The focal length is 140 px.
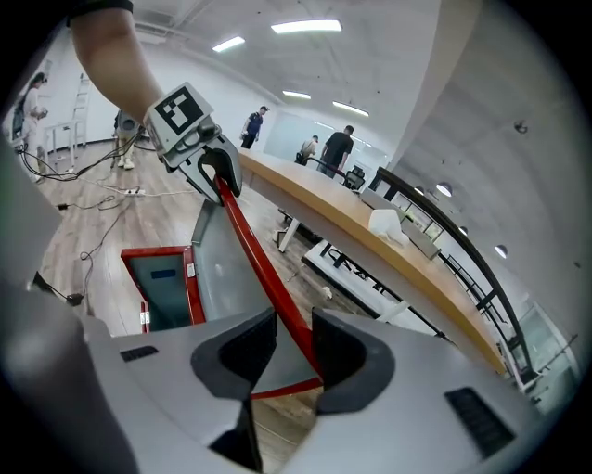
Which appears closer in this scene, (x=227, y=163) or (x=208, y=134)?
(x=208, y=134)

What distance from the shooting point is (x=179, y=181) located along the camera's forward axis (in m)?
1.482

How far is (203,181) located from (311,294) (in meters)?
1.062

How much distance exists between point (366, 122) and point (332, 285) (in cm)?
554.1

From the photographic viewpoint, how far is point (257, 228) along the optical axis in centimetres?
145.4

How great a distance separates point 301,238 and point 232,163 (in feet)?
4.777

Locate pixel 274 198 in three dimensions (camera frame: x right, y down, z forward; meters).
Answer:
(-0.050, -0.089, 0.311)

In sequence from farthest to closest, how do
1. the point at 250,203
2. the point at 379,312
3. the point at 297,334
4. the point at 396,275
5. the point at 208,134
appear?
the point at 250,203, the point at 379,312, the point at 396,275, the point at 208,134, the point at 297,334

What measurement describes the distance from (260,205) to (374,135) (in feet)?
16.036

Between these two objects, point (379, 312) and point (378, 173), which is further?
point (379, 312)

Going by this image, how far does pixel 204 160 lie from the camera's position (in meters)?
0.238

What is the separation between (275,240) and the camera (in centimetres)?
141.3

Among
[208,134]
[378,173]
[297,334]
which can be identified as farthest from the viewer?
[378,173]

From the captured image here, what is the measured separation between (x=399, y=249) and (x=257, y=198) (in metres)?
2.099

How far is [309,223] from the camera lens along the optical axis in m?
0.286

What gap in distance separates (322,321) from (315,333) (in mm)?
15

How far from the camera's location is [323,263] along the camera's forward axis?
129.6 centimetres

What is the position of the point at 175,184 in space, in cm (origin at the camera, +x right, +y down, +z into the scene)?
(-151.6, -67.6, 139.4)

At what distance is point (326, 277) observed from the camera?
1253 mm

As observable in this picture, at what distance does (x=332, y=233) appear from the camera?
0.858ft

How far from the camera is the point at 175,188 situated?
4.379 ft

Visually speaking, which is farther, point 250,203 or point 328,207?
point 250,203

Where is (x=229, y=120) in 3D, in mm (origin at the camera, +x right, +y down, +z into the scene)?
(-2515, -4471, 4155)
